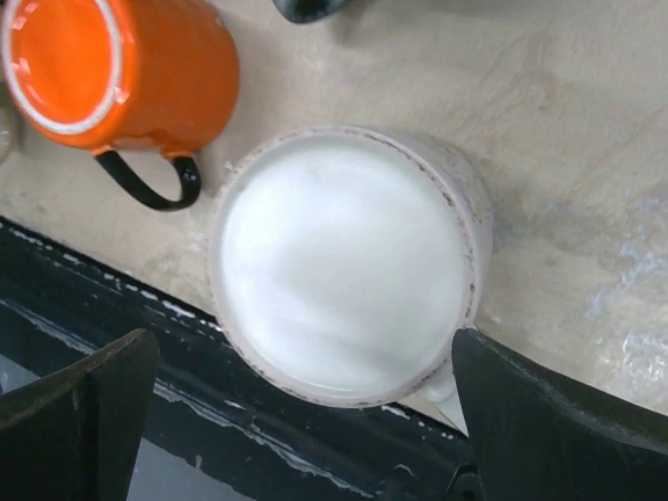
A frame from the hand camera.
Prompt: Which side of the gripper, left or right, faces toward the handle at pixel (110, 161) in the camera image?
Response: Left.

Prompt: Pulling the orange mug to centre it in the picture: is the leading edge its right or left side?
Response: Right.

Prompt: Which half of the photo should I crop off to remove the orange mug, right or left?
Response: Left.

